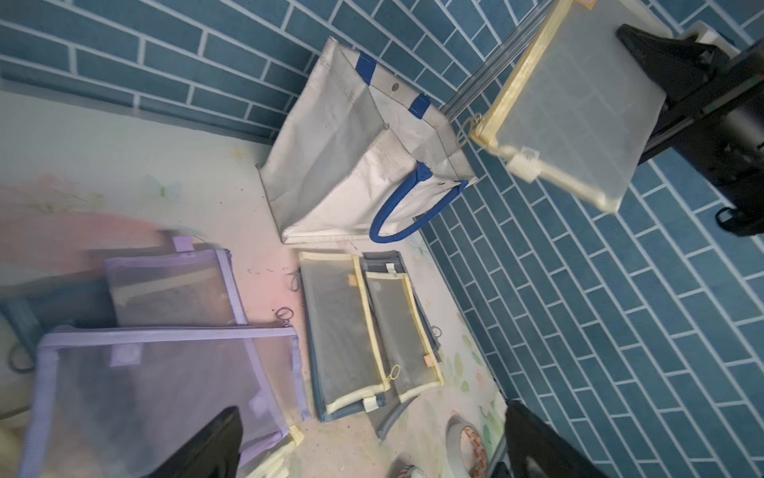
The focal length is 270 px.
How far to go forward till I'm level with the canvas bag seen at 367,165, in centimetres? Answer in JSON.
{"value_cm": 31.3}
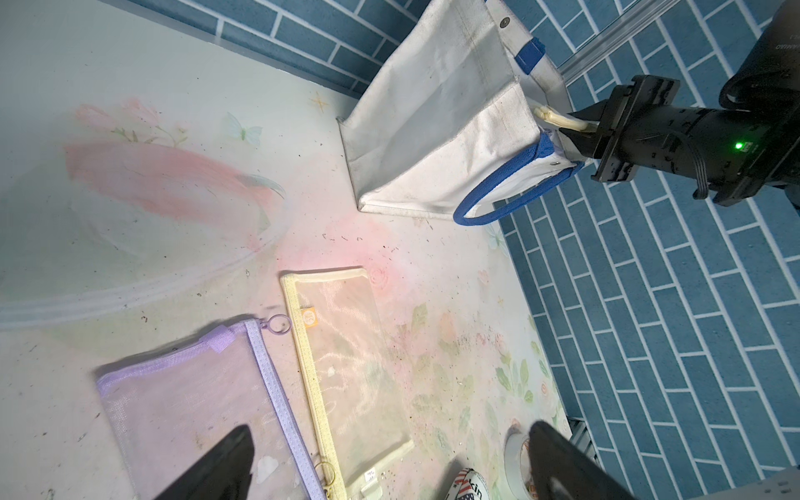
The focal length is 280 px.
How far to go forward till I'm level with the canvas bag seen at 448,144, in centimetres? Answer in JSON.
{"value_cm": 29.3}
